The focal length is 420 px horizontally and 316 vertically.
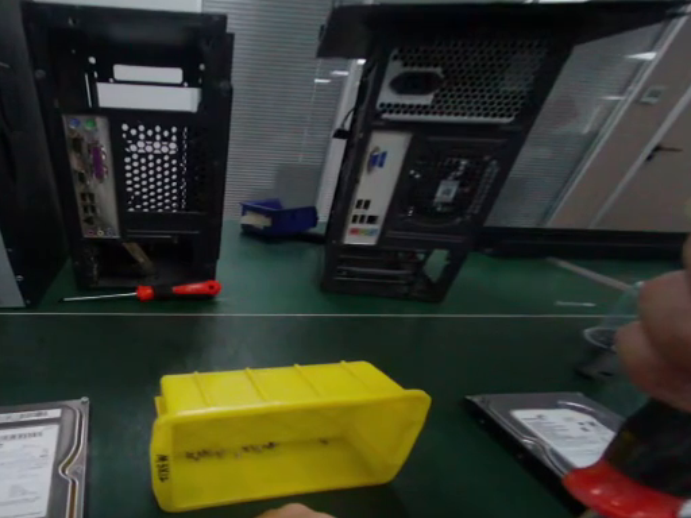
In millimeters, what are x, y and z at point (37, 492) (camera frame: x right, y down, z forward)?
(-152, 155, 154)

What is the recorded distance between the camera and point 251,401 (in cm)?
20.2

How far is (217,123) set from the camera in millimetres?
472

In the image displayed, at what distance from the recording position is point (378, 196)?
571 mm

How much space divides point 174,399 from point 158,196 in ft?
1.20

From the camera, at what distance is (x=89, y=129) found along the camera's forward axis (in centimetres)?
42.7

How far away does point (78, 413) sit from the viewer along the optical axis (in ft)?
0.73

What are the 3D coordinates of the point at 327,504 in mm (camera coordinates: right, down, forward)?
(-4, 187, 217)

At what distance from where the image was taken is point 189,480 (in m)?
0.21

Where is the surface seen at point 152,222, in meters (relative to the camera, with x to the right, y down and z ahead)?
(-0.226, -0.063, 0.493)

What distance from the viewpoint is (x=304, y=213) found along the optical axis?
0.92 m

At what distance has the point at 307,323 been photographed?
0.55m

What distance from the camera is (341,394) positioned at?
0.22 metres
